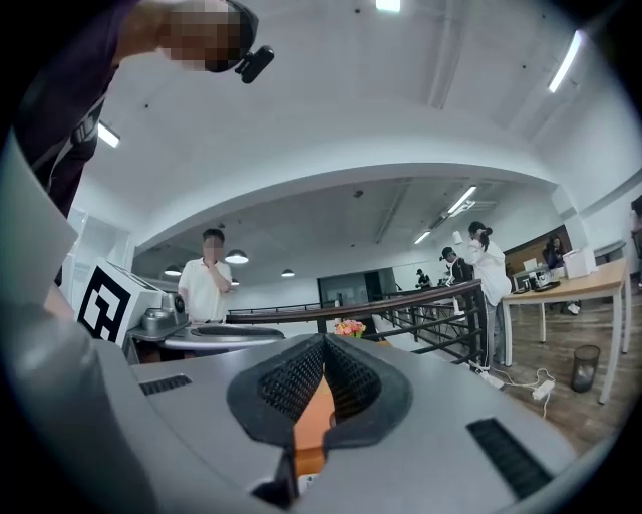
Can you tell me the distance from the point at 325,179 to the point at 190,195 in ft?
6.495

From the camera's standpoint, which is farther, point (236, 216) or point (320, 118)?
point (236, 216)

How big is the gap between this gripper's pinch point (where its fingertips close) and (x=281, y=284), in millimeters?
6404

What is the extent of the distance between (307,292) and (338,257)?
1.909 m

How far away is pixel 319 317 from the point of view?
3.565 feet

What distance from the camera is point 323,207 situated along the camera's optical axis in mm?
3884

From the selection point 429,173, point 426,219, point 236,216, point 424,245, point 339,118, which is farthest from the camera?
point 424,245

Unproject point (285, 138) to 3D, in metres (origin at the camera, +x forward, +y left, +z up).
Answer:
(1.607, 0.484, 1.513)

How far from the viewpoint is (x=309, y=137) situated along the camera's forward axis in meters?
1.548

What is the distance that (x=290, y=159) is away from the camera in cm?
149.4

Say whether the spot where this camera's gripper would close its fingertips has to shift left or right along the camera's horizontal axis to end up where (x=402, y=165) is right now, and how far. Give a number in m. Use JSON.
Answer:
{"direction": "right", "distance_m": 0.811}

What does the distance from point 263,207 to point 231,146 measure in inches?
70.77

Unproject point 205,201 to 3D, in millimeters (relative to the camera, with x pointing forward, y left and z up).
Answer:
(1584, 1511, 712)

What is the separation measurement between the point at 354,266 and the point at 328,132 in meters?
5.029

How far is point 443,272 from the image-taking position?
5.503 m

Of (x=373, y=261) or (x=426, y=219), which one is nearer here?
(x=426, y=219)

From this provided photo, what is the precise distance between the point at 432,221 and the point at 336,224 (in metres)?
3.659

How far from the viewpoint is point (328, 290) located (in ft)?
19.865

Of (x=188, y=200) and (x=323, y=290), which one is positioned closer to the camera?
(x=188, y=200)

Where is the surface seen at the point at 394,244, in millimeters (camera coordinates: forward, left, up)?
(6076, -3028, 533)

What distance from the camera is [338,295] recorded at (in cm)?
597.3

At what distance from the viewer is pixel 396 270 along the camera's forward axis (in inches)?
229.84

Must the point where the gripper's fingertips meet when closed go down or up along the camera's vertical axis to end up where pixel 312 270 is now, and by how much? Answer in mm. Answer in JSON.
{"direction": "down", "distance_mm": 505}

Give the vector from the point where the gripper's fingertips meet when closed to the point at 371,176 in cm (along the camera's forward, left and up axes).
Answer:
(132.6, -51.0, 89.6)

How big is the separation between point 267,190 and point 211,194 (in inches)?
33.31

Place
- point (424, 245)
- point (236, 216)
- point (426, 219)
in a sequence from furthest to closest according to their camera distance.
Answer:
point (424, 245)
point (426, 219)
point (236, 216)

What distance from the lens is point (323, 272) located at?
6102 mm
